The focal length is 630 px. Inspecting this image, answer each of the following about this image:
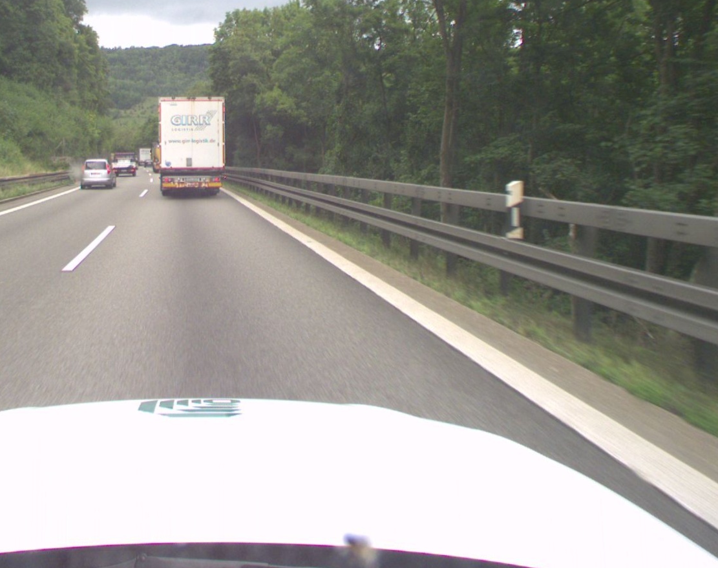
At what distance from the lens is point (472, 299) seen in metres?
7.28

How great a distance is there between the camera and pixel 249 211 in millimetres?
17960

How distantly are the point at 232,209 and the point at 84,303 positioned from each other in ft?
41.1

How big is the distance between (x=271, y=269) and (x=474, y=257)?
2611 millimetres

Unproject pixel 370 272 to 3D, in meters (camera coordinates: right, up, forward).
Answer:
(0.09, 0.16, 8.73)

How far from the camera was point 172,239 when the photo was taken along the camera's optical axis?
11.2 metres

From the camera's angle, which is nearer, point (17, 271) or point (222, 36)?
point (17, 271)

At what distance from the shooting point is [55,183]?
30.8 meters

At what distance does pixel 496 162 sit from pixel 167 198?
39.3ft

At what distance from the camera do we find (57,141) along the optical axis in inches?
1461

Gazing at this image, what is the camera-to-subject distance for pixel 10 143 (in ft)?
104

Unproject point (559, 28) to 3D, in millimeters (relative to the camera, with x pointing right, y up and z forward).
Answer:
(5639, 7333, 19505)

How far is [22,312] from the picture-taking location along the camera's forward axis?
18.5 ft

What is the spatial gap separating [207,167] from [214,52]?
3364cm

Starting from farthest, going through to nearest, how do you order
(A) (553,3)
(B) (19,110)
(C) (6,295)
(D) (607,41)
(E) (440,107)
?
(B) (19,110), (E) (440,107), (D) (607,41), (A) (553,3), (C) (6,295)

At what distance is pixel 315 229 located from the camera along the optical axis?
13638 mm

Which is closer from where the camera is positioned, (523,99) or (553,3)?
(553,3)

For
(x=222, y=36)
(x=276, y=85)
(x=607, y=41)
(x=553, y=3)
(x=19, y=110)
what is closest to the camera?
(x=553, y=3)

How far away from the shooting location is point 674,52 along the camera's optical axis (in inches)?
600

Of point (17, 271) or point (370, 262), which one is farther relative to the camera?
point (370, 262)

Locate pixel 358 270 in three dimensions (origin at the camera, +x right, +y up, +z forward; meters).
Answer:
(-0.07, 0.17, 8.76)

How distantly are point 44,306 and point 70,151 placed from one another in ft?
124

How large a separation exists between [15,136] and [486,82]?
2971 centimetres
